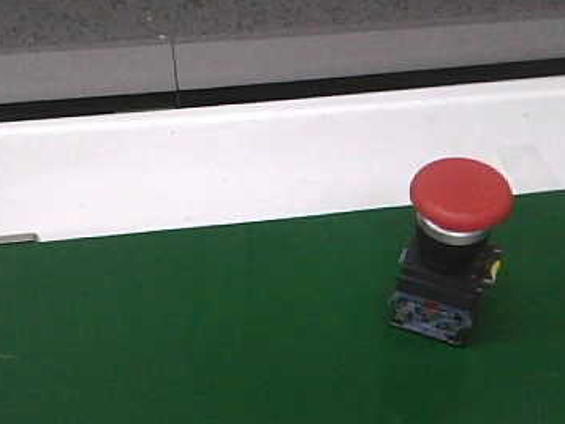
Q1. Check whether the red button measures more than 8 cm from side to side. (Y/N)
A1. N

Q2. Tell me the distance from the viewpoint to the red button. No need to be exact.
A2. about 29 cm

